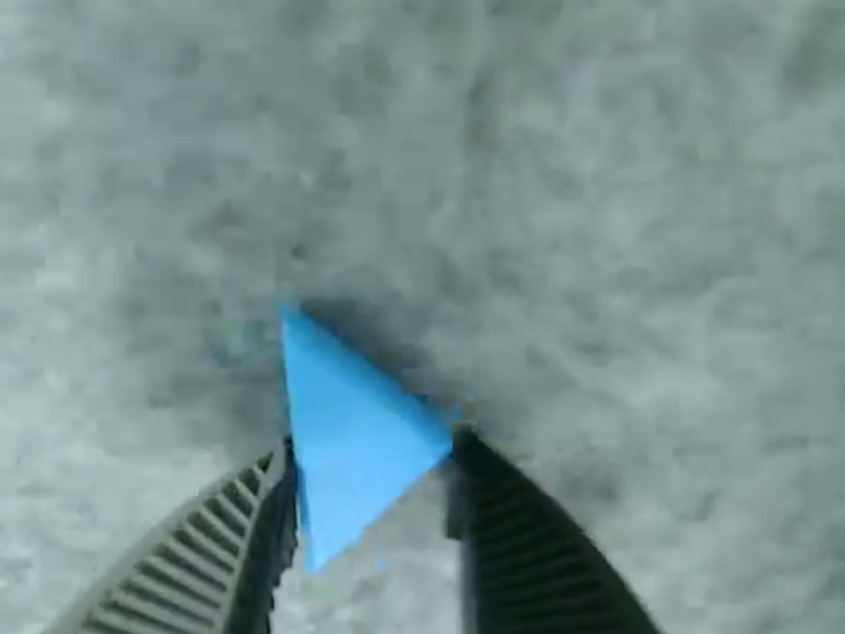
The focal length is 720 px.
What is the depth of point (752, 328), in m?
0.108
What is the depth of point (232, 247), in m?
0.098
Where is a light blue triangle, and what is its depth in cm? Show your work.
Position in the image: (348, 434)
Edge pixels: (292, 438), (450, 424)
Span in pixels = sqrt((450 - 292)^2 + (438 - 424)^2) = 159 px
Real span ≈ 2.5 cm
Distance = focal length * real span / span in pixels = 720 * 2.5 / 159 = 11.3 cm
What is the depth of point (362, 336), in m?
0.105
